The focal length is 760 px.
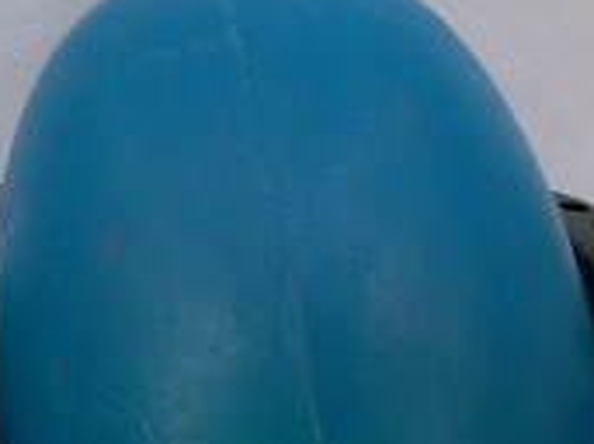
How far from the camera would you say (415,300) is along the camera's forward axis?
0.234 ft

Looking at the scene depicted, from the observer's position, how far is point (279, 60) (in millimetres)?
79

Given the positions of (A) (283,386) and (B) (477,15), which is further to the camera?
(B) (477,15)

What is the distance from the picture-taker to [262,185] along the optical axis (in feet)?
0.237

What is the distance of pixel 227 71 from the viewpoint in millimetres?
78

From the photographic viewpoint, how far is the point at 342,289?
7.0 cm

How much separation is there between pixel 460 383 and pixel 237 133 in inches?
1.23

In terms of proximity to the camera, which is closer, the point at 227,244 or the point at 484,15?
the point at 227,244

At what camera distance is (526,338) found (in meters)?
0.076

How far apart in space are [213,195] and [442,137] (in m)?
0.025

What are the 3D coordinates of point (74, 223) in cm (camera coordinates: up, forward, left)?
(0.0, 7.2, 2.2)

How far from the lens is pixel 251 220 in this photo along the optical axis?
0.071 m

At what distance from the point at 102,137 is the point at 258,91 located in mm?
17

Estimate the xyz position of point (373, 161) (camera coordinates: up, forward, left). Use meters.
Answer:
(0.006, 0.075, -0.007)

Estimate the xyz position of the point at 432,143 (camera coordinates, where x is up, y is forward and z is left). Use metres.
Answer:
(0.008, 0.079, -0.013)

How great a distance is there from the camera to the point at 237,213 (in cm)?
7.1

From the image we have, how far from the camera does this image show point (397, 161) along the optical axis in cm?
7.6

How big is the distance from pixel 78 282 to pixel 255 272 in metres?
0.017
